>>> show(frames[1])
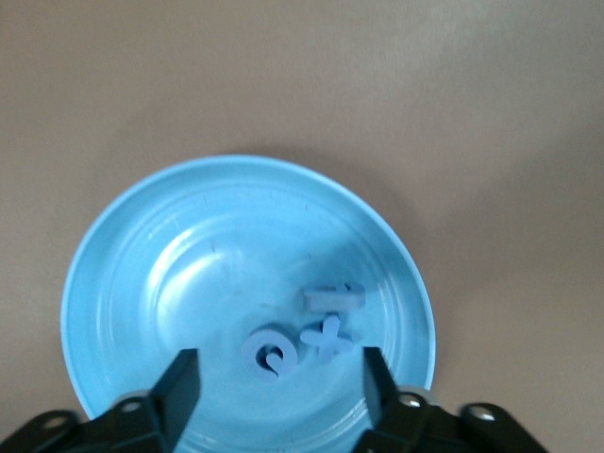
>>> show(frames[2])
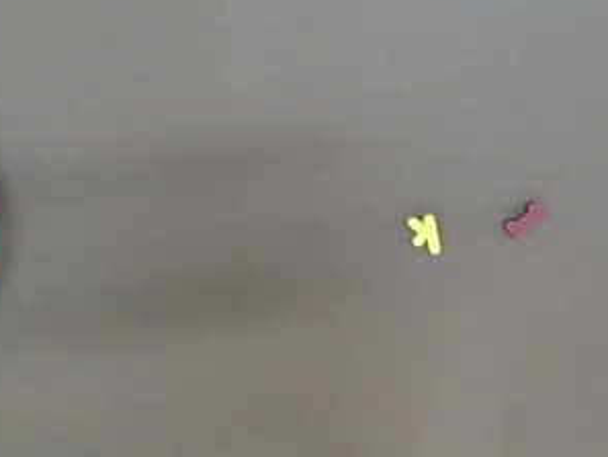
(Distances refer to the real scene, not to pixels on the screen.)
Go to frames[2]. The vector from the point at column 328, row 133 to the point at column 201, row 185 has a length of 110 mm.
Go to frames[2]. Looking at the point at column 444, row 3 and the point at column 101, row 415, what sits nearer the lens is the point at column 444, row 3.
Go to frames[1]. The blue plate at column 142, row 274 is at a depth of 206 mm.
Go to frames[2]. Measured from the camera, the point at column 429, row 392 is 681 mm away.
